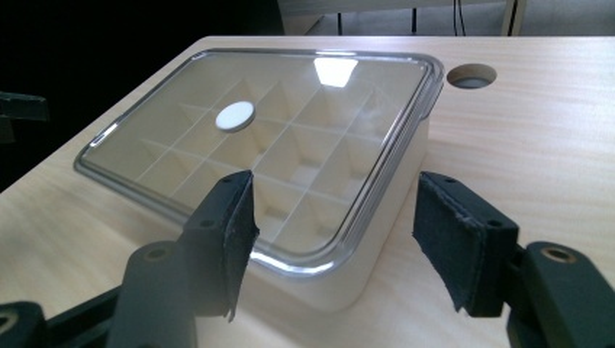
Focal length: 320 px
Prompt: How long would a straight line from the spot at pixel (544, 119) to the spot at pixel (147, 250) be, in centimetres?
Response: approx 33.4 centimetres

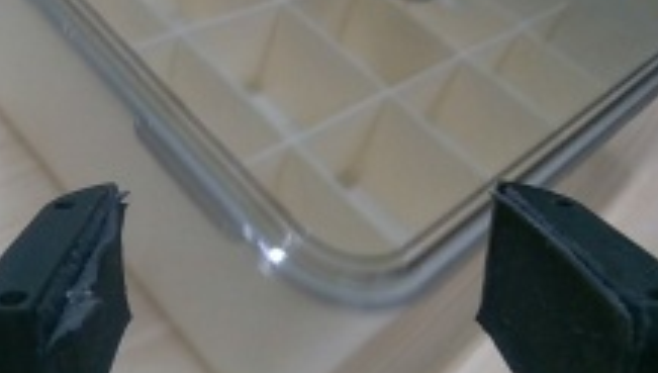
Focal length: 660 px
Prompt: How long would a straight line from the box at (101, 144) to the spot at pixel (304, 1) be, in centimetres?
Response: approx 13.5 centimetres

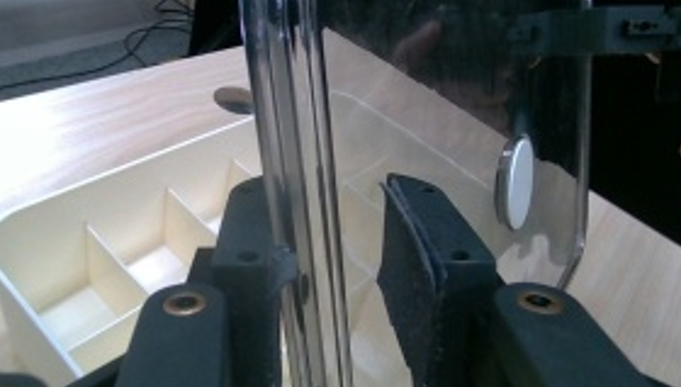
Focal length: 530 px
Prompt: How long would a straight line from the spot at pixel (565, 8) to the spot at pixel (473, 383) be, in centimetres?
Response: approx 31.3 centimetres

